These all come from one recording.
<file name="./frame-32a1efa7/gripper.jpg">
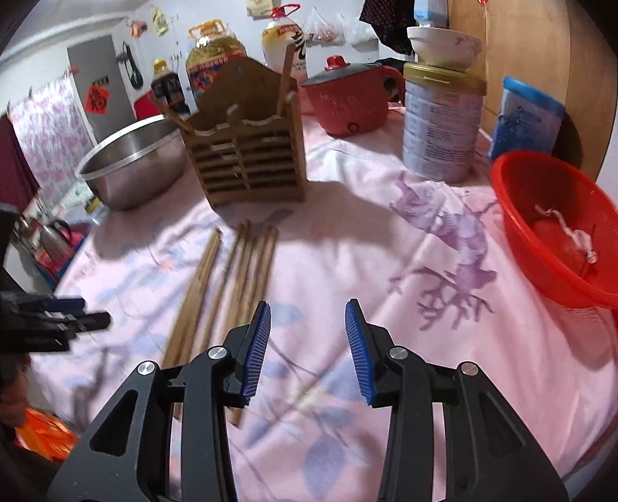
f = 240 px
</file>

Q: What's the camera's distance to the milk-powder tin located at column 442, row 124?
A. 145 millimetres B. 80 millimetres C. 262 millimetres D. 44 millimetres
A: C.
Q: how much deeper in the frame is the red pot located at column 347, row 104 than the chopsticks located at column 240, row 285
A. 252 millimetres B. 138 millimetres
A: B.
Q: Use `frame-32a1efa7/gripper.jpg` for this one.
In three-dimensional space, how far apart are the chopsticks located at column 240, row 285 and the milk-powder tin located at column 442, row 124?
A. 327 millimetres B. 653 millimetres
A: A.
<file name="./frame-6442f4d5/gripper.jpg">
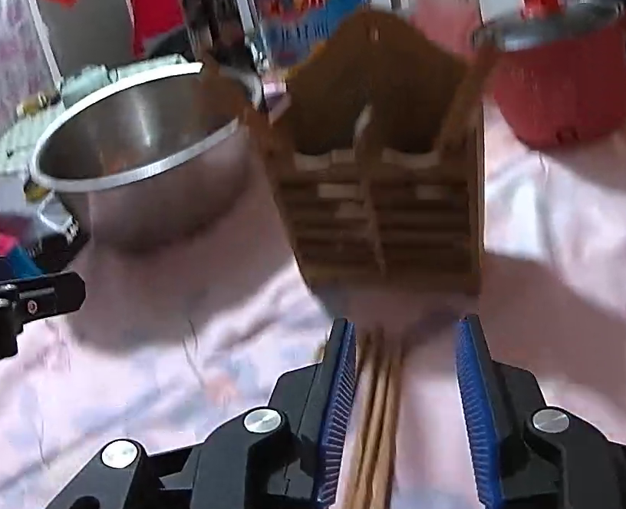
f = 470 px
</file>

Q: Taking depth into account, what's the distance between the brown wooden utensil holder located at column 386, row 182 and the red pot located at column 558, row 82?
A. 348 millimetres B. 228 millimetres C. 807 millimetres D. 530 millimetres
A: B.
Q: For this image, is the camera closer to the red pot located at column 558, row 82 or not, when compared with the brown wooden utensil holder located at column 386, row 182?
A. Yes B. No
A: B.
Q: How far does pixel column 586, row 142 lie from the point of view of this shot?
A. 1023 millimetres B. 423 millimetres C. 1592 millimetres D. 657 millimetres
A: B.
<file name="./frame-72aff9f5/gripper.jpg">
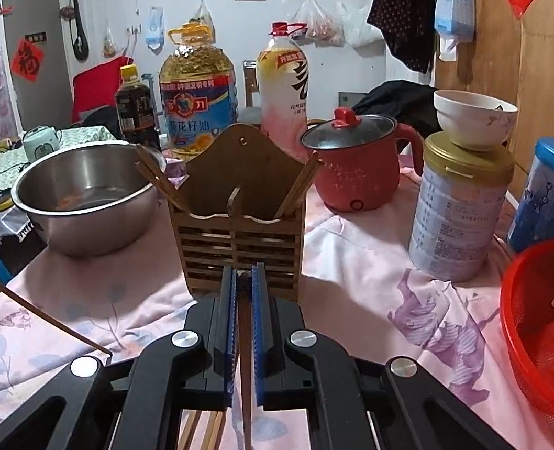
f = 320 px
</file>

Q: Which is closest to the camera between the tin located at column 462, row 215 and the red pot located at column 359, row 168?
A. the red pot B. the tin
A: B.
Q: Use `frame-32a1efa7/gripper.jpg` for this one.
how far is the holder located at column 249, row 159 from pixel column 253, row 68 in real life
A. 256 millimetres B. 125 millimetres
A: B.
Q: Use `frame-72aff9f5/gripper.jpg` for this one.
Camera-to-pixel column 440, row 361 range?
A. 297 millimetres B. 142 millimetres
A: A.
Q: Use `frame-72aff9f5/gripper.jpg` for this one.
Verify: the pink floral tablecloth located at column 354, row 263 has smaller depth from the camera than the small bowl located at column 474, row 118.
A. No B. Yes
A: A.
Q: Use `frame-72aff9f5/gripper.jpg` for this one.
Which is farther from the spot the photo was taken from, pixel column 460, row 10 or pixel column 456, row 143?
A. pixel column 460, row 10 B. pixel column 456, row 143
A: A.
